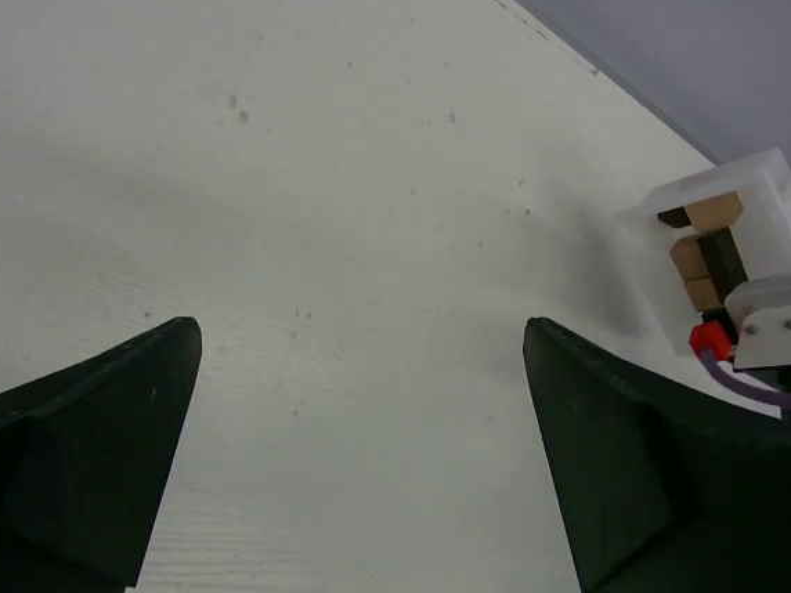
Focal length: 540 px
How far are the pincers' tips from the blocks at (704, 257), in cm? Round it.
33 centimeters.
does the gripper need to shift right to line up with the tray at (765, 192)
(yes/no)
Yes.
If the hand keeps moving straight where it points, how far until the fingertips are level with the tray at (765, 192), in cm? Round it.
18 centimeters.
